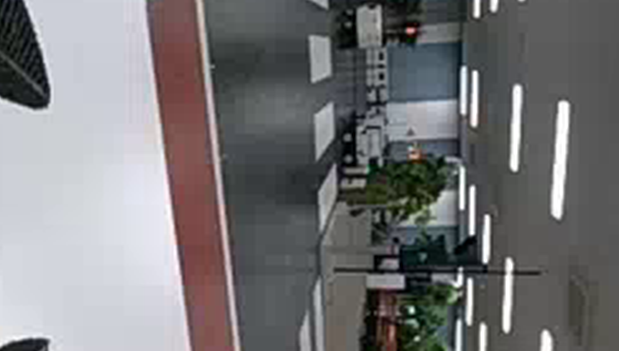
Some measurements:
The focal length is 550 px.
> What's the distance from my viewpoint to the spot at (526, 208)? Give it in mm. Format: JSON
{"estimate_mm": 7843}
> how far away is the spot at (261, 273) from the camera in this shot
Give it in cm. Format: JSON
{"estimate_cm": 407.8}
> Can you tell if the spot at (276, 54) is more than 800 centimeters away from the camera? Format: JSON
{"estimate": false}
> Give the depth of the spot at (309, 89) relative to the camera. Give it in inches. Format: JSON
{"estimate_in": 255.9}
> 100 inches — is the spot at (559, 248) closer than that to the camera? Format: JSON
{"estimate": false}
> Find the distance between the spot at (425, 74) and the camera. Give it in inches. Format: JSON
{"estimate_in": 550.8}
